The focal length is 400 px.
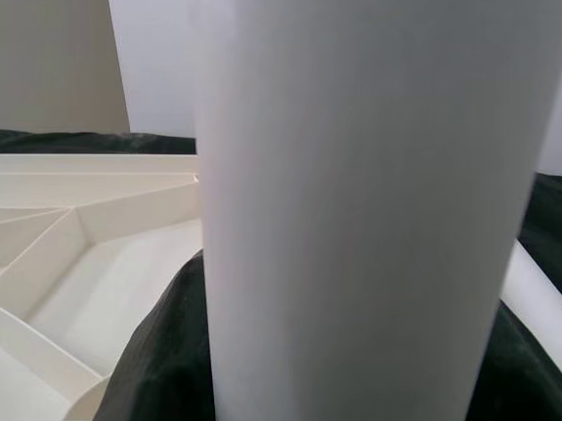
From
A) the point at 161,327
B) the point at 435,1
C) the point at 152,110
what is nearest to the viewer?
the point at 435,1

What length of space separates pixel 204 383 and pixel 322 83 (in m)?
0.04

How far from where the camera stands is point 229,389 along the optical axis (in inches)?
2.24

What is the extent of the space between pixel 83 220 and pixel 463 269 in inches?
11.30

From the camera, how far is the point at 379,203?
4.6cm

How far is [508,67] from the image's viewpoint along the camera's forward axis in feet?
0.14

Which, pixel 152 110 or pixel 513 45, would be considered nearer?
pixel 513 45

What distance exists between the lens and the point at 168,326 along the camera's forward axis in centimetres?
6.1

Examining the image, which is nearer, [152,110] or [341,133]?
[341,133]

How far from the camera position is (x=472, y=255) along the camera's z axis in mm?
52

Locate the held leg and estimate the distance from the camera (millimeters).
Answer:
(356, 225), 47 millimeters

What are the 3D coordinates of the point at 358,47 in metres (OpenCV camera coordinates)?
(0.008, -0.017, 0.040)

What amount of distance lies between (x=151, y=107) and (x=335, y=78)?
567mm

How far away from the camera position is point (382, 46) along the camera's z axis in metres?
0.04

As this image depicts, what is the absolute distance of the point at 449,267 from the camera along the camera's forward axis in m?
0.05

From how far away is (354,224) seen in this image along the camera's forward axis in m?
0.05

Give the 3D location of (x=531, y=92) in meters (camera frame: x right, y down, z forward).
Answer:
(0.028, -0.013, 0.045)
